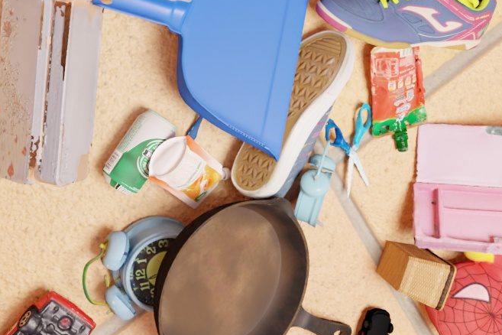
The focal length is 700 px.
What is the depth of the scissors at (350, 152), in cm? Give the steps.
Opposite edges: (366, 103), (366, 185)
Physical span across the view ≈ 10.9 cm
Apparent span = 185 - 103 = 82 px
Distance from the camera = focal length × physical span / apparent span = 700 × 10.9 / 82 = 93.0 cm
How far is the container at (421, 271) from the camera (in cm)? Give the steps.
Opposite edges: (379, 258), (451, 288)
Physical span across the view ≈ 10.4 cm
Apparent span = √((451 - 379)² + (288 - 258)²) = 78 px
Distance from the camera = focal length × physical span / apparent span = 700 × 10.4 / 78 = 93.3 cm
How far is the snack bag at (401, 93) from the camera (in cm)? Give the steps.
Opposite edges: (397, 48), (401, 151)
Physical span across the view ≈ 13.7 cm
Apparent span = √((401 - 397)² + (151 - 48)²) = 103 px
Distance from the camera = focal length × physical span / apparent span = 700 × 13.7 / 103 = 93.1 cm
